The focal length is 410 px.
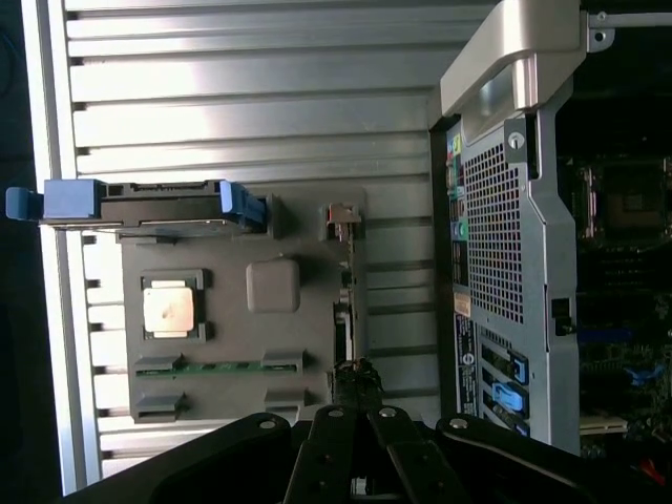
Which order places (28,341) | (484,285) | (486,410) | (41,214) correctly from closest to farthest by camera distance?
(41,214) → (484,285) → (486,410) → (28,341)

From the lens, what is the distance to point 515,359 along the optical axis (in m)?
0.248

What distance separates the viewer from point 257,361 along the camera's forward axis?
0.373 m

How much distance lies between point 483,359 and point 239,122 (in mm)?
305

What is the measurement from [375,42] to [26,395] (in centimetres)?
145.0

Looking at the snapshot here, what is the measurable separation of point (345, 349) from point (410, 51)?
10.80 inches

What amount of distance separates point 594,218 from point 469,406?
203 millimetres

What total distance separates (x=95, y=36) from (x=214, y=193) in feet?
0.898

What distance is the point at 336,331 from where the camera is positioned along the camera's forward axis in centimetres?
30.4

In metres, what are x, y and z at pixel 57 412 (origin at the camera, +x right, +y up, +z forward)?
(-0.260, -0.145, 0.382)

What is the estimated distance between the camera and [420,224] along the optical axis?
0.384 m

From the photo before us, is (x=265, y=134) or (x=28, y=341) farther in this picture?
(x=28, y=341)

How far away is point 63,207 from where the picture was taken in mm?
215

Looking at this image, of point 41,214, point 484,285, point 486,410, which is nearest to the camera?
point 41,214

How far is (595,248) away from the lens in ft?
1.209

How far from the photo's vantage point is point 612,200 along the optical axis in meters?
0.368

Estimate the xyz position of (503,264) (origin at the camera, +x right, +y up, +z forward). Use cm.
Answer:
(11.1, -0.5, 27.1)

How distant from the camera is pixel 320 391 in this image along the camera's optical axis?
37.8 cm

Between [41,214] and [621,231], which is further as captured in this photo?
[621,231]

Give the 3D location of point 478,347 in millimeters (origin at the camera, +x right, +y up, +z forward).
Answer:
(129, -81, 371)

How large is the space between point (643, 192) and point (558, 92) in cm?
21.3

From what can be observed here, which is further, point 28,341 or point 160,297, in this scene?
point 28,341

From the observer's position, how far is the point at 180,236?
361 millimetres
